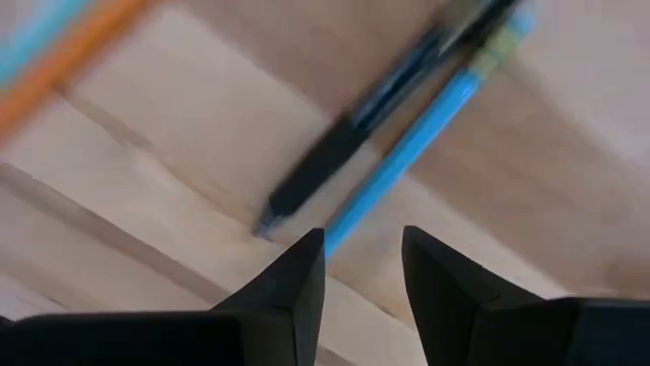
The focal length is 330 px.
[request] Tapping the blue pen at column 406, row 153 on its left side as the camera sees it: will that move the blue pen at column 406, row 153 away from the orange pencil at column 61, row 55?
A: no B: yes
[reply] B
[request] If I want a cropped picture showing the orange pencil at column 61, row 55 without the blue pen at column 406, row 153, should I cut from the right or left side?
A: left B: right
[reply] B
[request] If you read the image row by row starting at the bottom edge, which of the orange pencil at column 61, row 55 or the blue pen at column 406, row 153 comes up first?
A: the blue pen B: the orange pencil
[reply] A
